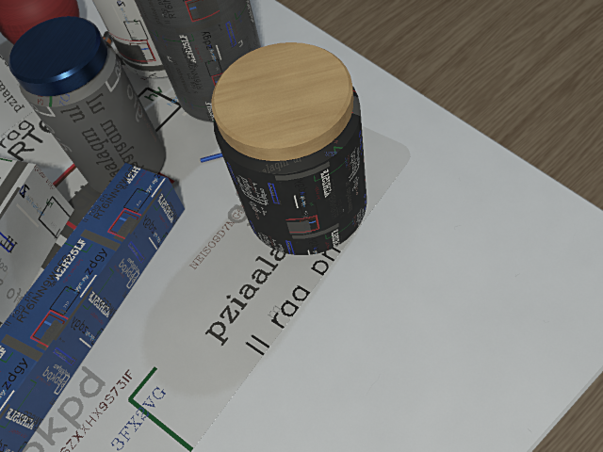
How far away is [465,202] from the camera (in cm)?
43.1

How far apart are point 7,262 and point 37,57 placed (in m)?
0.14

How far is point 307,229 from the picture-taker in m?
0.39

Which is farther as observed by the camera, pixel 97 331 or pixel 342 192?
pixel 97 331

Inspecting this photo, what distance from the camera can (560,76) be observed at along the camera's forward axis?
1593 millimetres

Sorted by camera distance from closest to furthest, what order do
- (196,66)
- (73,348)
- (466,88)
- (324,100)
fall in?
(324,100)
(73,348)
(196,66)
(466,88)

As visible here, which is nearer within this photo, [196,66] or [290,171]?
[290,171]

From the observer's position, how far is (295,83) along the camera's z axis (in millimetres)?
345

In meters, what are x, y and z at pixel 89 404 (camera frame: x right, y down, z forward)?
(-0.138, 0.116, 0.390)

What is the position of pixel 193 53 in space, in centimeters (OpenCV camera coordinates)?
(-7.8, -12.5, 43.3)

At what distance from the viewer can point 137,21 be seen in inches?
18.92

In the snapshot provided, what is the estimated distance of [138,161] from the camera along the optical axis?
0.45 metres

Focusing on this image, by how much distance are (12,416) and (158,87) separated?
0.983ft

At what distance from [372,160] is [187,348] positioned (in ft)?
0.64

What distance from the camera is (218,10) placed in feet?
1.35

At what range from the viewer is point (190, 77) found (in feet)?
1.49

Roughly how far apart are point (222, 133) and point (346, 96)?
0.07 m
